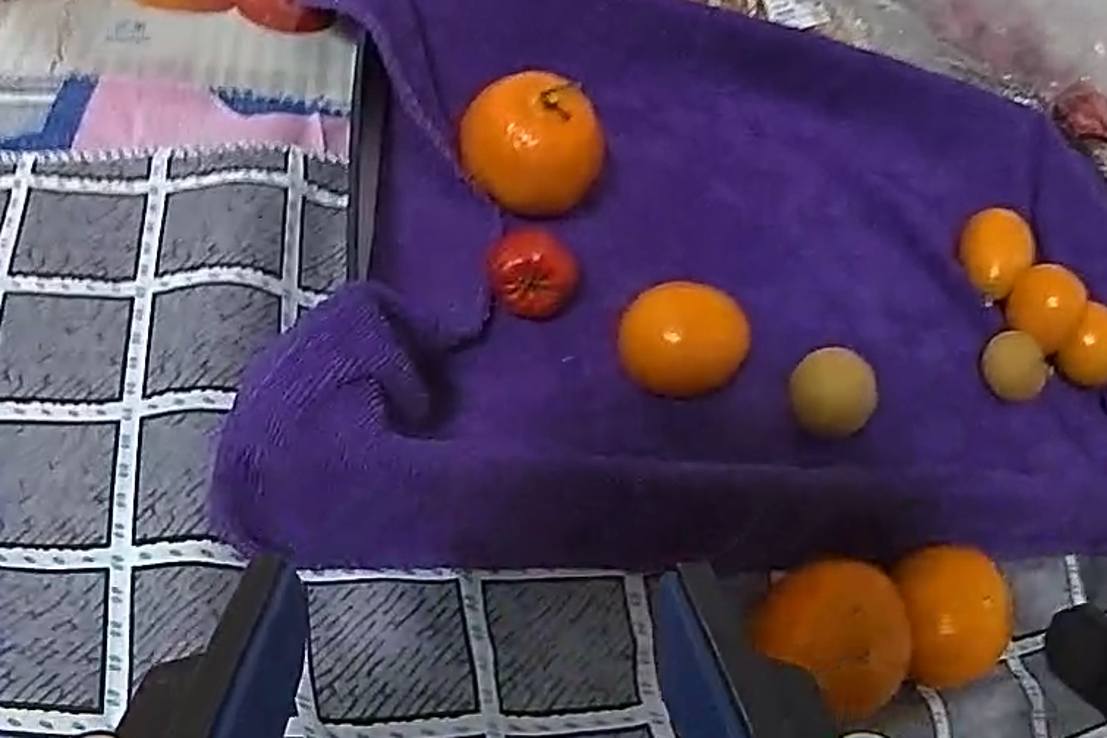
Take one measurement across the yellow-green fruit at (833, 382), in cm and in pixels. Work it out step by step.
True span ≈ 2.5 cm
Edge pixels: (833, 346), (833, 436)
Apparent span = 436 - 346 = 90 px
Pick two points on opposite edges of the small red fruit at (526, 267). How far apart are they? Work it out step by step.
True span ≈ 2.6 cm
Edge pixels: (498, 239), (565, 306)
Apparent span = sqrt((565 - 498)^2 + (306 - 239)^2) = 95 px
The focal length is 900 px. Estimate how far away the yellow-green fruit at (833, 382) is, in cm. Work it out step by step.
Depth = focal length * true span / apparent span = 900 * 2.5 / 90 = 25.0 cm
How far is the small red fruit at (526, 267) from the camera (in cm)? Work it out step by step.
Depth = focal length * true span / apparent span = 900 * 2.6 / 95 = 24.6 cm
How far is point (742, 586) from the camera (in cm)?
22.0
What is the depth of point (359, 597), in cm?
19.7
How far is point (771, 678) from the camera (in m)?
0.09
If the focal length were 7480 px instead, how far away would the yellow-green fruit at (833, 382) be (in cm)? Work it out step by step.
Depth = focal length * true span / apparent span = 7480 * 2.5 / 90 = 207.8 cm
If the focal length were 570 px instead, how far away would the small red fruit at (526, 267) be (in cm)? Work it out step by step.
Depth = focal length * true span / apparent span = 570 * 2.6 / 95 = 15.6 cm
